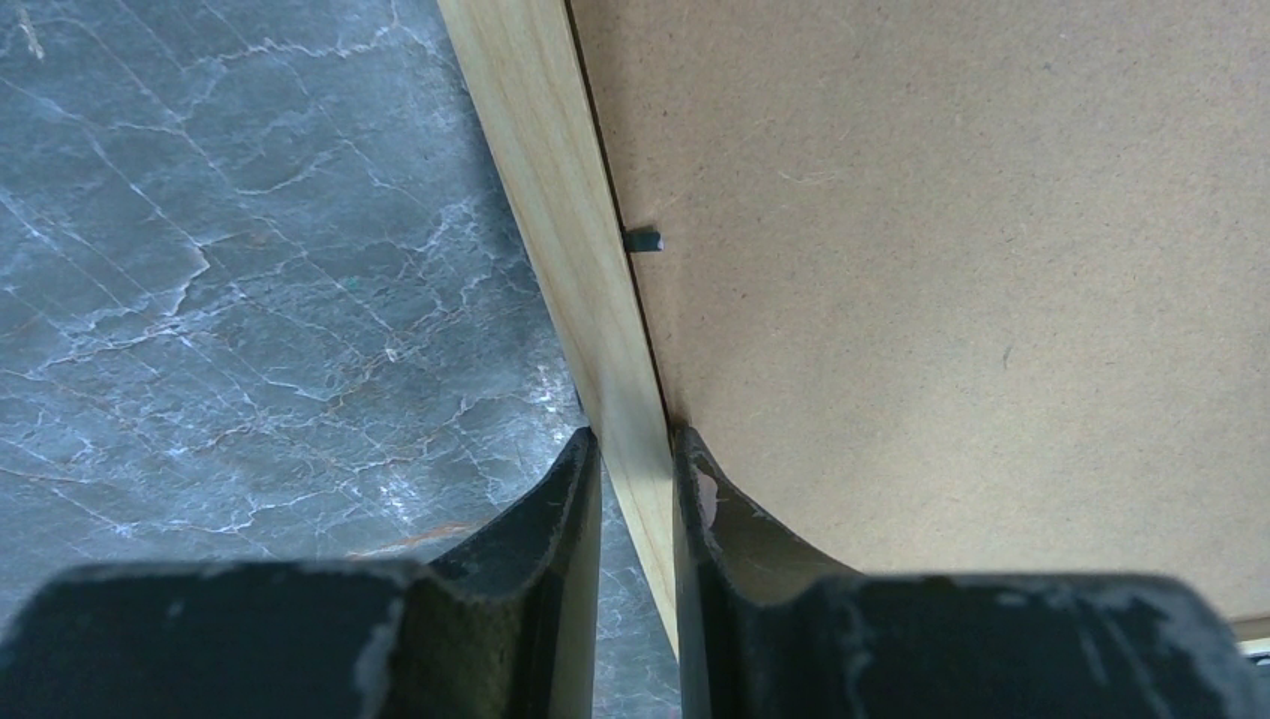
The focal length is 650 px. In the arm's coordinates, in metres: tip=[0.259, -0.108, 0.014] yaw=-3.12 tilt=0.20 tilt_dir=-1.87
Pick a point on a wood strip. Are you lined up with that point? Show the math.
Wood strip: pixel (509, 33)
Going straight down, the gripper lands at: (635, 425)
Offset right in the picture ≈ -0.017 m
Offset up in the picture ≈ 0.087 m
Picture right, in the arm's axes = (cos(yaw), sin(yaw)) = (cos(-3.12), sin(-3.12)) = (-1.000, -0.022)
Picture up, in the arm's axes = (-sin(yaw), cos(yaw)) = (0.022, -1.000)
Move = offset right × picture right + offset up × picture up = -0.017 × (-1.000, -0.022) + 0.087 × (0.022, -1.000) = (0.019, -0.087) m
New position = tip + move = (0.259, -0.108) + (0.019, -0.087) = (0.278, -0.195) m
Distance to move = √(0.019² + (-0.087)²) = 0.089 m
Lined up (within 0.02 m)? 0.089 ≥ 0.02, so no
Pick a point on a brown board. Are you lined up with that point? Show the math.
Brown board: pixel (945, 183)
Going straight down, the gripper lands at: (635, 425)
Offset right in the picture ≈ 0.056 m
Offset up in the picture ≈ 0.060 m
Picture right, in the arm's axes = (cos(yaw), sin(yaw)) = (cos(-3.12), sin(-3.12)) = (-1.000, -0.022)
Picture up, in the arm's axes = (-sin(yaw), cos(yaw)) = (0.022, -1.000)
Move = offset right × picture right + offset up × picture up = 0.056 × (-1.000, -0.022) + 0.060 × (0.022, -1.000) = (-0.055, -0.061) m
New position = tip + move = (0.259, -0.108) + (-0.055, -0.061) = (0.204, -0.169) m
Distance to move = √((-0.055)² + (-0.061)²) = 0.082 m
Lined up (within 0.02 m)? 0.082 ≥ 0.02, so no
